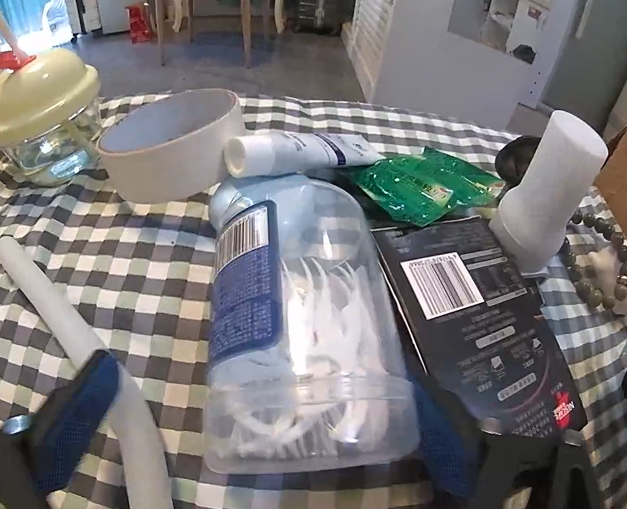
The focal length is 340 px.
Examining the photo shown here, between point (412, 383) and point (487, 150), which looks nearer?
point (412, 383)

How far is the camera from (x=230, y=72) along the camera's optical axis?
138.7 cm

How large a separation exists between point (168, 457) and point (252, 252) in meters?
0.081

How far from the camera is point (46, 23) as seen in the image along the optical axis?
1545 millimetres

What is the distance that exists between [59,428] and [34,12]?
3595mm

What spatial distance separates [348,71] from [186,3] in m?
1.212

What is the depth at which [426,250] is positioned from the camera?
0.144 metres

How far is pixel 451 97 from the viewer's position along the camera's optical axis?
3.714ft

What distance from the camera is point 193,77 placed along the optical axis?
133.4 centimetres

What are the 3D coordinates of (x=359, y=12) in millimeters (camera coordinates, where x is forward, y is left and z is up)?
(1378, -292, 1208)

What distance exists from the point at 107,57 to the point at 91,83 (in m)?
2.001

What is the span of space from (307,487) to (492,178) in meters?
0.192

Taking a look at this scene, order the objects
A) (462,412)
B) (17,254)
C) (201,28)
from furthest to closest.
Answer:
(201,28)
(17,254)
(462,412)

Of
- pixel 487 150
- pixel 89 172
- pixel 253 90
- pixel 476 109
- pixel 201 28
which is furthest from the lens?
pixel 201 28

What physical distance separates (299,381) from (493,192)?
0.166 meters

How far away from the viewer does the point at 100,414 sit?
7.7cm

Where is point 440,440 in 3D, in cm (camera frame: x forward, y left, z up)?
(7.8, -3.7, -4.9)

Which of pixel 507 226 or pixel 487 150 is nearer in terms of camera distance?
pixel 507 226

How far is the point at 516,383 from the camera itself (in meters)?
0.109

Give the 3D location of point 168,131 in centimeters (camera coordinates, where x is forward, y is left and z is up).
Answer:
(19.6, 9.2, 8.2)

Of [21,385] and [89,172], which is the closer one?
[21,385]

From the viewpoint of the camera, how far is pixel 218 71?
138.3 centimetres

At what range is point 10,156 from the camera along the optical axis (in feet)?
0.464
